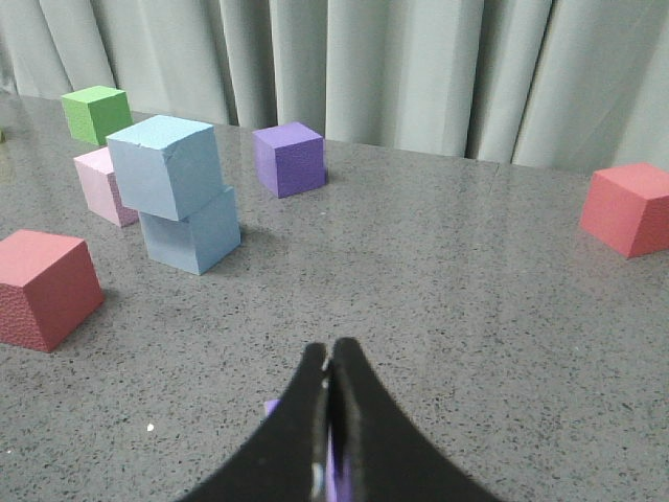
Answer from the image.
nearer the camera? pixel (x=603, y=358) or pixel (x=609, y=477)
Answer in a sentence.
That's pixel (x=609, y=477).

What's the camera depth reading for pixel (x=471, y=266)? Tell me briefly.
45.8 cm or so.

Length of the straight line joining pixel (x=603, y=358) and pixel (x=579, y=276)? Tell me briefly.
Approximately 9.7 cm.

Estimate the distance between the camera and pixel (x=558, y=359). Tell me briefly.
36.2 cm.

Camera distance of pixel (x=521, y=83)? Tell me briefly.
Somewhere near 59.8 cm.

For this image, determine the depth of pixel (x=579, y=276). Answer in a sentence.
That's 44.2 cm.

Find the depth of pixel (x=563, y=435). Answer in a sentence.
That's 30.9 cm.

